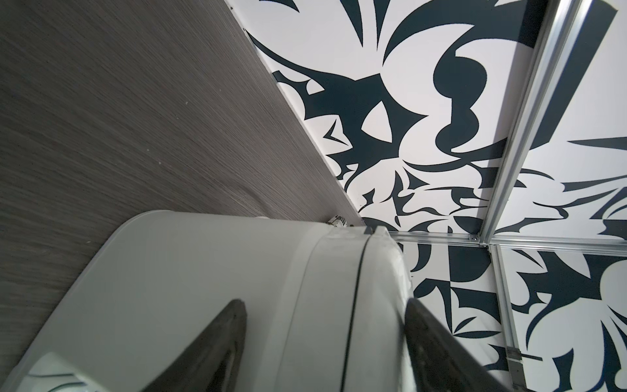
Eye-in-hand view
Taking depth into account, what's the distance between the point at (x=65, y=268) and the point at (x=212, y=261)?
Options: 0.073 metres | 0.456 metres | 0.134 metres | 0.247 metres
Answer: 0.134 metres
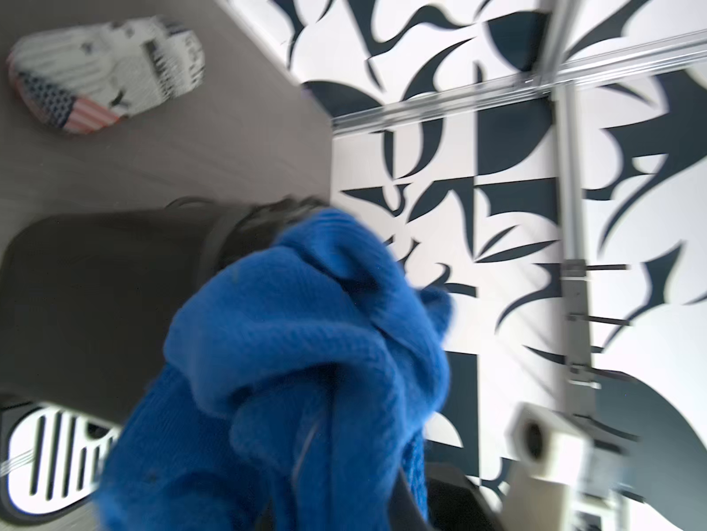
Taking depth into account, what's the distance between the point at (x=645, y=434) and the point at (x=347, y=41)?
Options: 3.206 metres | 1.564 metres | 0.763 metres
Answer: 0.763 metres
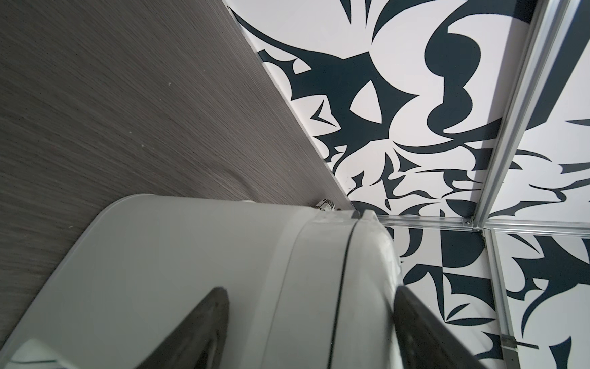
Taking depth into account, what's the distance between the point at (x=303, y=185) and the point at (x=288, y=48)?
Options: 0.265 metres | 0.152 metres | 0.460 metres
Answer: 0.265 metres
